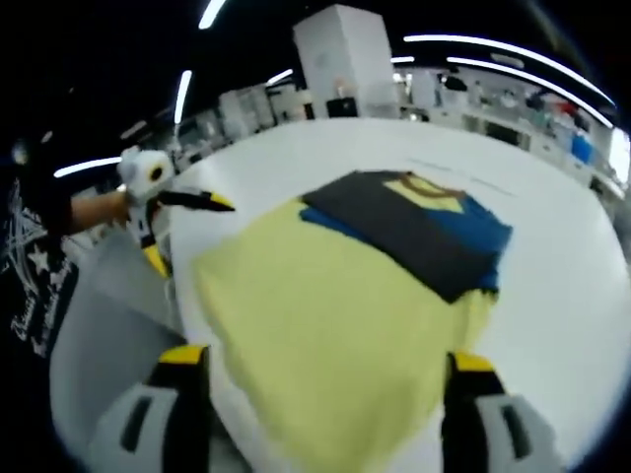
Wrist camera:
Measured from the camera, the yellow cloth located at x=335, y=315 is 0.196 m away.
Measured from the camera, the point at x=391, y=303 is 0.193 m away.
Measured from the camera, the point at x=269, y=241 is 0.306 m away.
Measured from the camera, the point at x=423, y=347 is 0.153 m away.
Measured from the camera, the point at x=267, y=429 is 0.123 m away.
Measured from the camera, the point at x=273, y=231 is 0.324 m away.
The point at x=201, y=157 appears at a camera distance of 4.243 m.
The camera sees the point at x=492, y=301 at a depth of 0.158 m.
